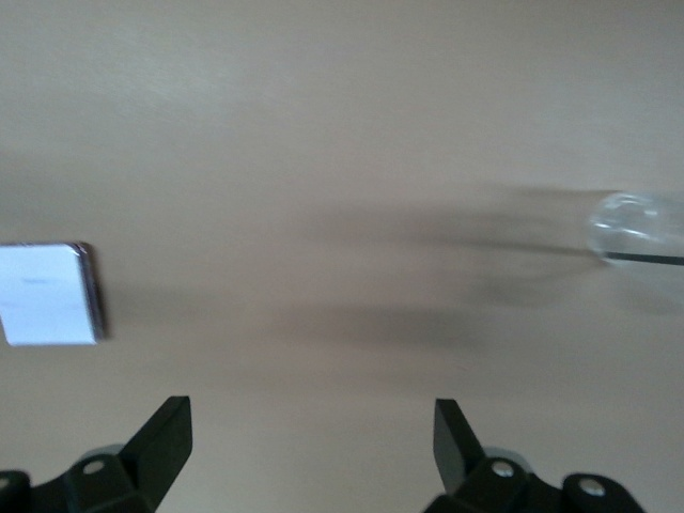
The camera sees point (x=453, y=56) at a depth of 31 cm.
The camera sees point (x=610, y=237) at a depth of 35 cm.
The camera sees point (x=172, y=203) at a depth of 33 cm.
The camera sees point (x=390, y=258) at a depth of 35 cm.
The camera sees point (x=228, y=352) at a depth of 37 cm.
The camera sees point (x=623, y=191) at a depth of 34 cm.
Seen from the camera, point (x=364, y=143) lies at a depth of 32 cm.
